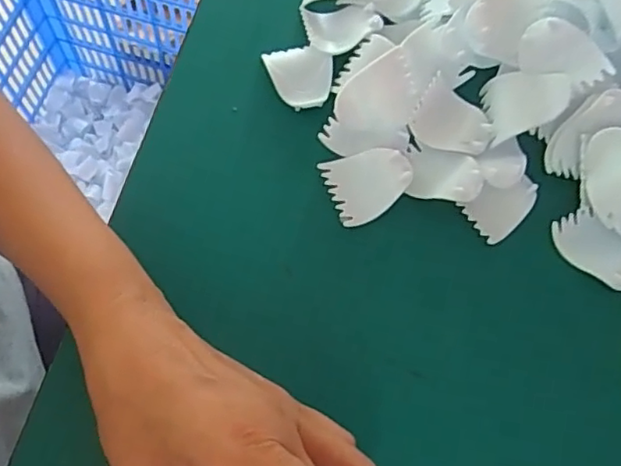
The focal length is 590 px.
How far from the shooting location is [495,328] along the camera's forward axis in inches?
12.55

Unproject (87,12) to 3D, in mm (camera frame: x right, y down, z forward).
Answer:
(-368, -363, 952)

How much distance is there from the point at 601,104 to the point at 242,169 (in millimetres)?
193

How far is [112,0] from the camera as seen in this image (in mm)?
911

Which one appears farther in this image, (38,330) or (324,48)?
(38,330)

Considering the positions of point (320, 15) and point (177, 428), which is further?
point (320, 15)

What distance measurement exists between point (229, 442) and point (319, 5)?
10.53 inches

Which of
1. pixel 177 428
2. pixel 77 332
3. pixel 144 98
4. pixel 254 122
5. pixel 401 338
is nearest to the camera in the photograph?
pixel 177 428

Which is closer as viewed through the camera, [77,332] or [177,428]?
[177,428]

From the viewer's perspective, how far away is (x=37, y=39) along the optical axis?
991mm

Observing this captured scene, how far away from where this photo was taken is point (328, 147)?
34.1cm

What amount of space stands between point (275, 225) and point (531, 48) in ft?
0.563

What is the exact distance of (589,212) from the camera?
0.340 m

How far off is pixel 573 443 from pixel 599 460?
0.013 m

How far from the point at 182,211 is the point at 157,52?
77.1cm

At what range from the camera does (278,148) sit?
340 millimetres

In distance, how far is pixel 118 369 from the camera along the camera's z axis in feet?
0.770

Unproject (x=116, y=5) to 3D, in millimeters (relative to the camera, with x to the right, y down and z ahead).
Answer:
(-308, -359, 921)

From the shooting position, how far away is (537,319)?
324 mm

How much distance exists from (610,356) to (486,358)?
6.3cm

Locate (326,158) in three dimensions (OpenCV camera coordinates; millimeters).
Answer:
(8, -42, 341)

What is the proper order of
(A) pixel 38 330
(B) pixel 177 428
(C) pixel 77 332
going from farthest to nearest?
(A) pixel 38 330 > (C) pixel 77 332 > (B) pixel 177 428

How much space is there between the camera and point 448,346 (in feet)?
1.031
